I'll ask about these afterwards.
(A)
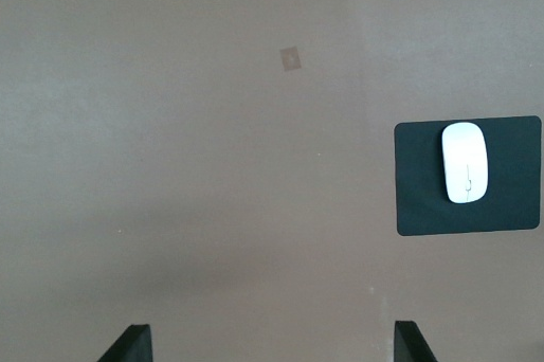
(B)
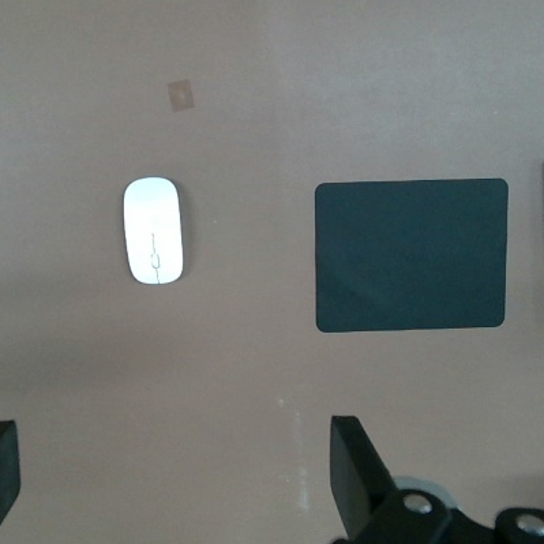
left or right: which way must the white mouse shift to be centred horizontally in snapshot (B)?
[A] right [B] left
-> [A] right
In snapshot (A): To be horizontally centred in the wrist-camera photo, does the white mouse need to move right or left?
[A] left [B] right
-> [A] left
